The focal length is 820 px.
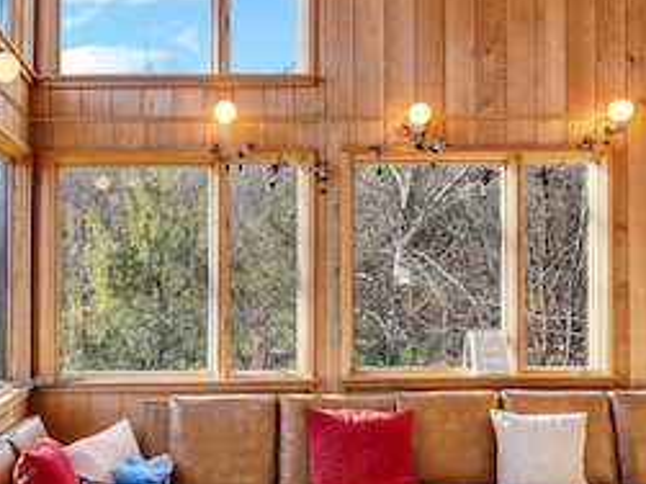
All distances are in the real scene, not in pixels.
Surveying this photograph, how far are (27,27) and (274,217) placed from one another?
1777mm

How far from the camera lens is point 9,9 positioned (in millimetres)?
4231

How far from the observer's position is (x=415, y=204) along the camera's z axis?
5010 millimetres

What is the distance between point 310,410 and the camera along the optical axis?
161 inches

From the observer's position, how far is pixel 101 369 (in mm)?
4664

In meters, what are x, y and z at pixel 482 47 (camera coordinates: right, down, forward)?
(0.89, -1.12, 5.02)

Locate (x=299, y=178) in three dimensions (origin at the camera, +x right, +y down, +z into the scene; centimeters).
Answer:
(-16, -36, 488)

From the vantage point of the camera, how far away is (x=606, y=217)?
16.8 ft

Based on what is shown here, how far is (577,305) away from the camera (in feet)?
16.9

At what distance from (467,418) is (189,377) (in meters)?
1.57

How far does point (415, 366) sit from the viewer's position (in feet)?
16.2

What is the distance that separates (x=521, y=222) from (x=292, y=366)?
5.26 feet

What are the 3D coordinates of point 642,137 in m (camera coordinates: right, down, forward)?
(1.82, -0.60, 5.16)

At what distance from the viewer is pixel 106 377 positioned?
4625 millimetres

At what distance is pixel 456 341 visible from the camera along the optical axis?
5.02 meters

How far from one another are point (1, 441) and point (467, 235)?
9.92 ft

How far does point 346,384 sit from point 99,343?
1.47 metres

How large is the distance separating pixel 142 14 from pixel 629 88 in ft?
9.49
